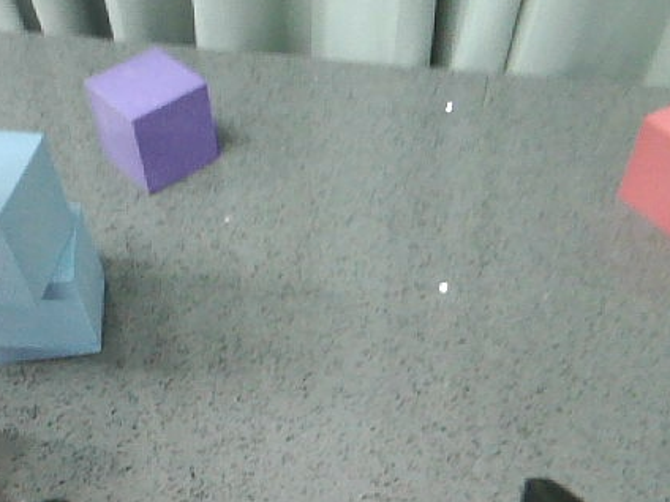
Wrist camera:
(1) Would the gripper, opening to 6 centimeters, be too small for the purple cube at column 147, row 101? Write 1 for yes and 0 for no.
Solution: 1
(2) which way should the purple cube at column 147, row 101 move sideways to be horizontally centered in the image? one word please.
Solution: right
